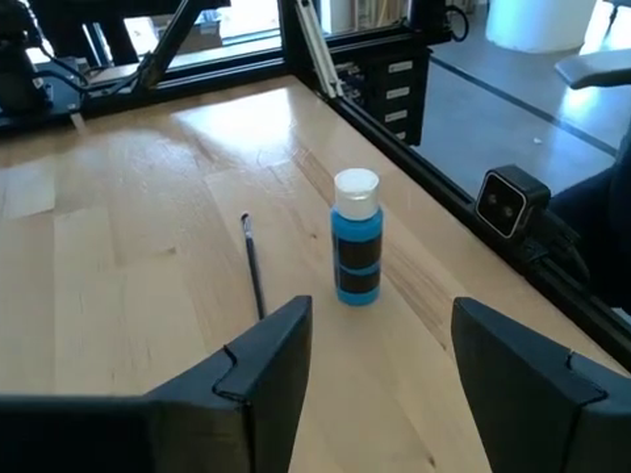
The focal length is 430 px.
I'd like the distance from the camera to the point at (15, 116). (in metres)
approx. 0.530 m
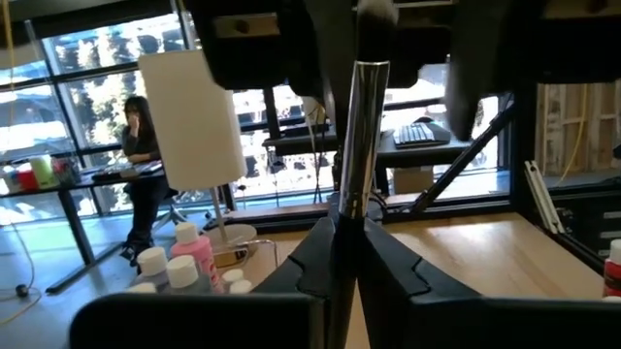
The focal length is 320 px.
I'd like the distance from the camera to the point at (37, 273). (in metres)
approx. 2.533 m
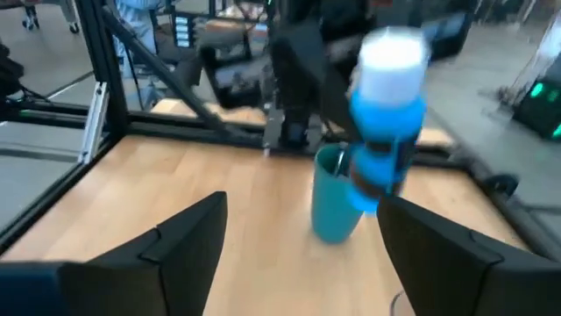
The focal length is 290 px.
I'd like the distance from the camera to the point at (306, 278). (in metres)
approx. 0.354 m
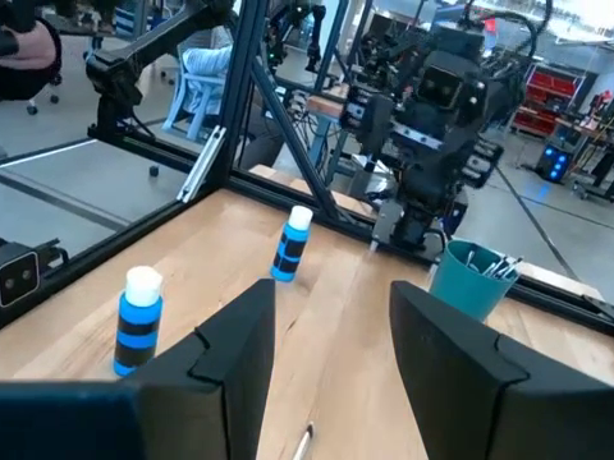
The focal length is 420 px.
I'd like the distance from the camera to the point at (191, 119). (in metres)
approx. 2.381 m
